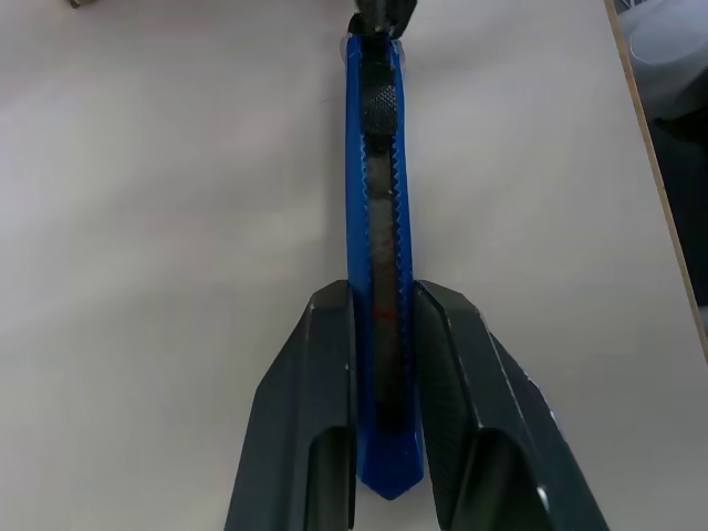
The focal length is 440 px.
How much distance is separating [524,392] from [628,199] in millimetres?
76

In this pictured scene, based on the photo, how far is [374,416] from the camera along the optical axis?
8.7 cm

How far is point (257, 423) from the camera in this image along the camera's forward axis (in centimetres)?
6.2

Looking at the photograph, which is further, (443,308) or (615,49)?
(615,49)

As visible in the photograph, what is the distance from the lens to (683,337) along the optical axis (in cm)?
10.1

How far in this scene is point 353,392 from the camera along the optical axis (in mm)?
63

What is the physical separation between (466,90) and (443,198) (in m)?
0.035

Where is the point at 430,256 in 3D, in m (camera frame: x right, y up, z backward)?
(0.019, 0.003, -0.107)

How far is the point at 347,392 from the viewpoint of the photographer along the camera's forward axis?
62 mm

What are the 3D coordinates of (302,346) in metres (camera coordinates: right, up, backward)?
(-0.008, -0.013, -0.070)

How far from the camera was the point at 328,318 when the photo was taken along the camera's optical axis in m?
0.073

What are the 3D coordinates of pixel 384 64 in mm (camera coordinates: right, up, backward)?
(8, 51, -109)

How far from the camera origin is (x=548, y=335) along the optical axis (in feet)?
0.330

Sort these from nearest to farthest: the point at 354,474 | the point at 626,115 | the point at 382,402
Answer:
the point at 354,474 < the point at 382,402 < the point at 626,115

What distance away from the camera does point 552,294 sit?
0.104 m

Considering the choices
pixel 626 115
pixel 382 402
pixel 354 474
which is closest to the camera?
pixel 354 474

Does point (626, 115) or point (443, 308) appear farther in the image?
point (626, 115)

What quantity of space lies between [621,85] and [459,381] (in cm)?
11.1

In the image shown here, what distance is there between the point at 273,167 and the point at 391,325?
5.3 centimetres

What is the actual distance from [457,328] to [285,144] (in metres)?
0.071

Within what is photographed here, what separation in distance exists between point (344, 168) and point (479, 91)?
0.149 ft

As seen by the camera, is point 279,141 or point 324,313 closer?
point 324,313

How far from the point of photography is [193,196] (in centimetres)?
11.3
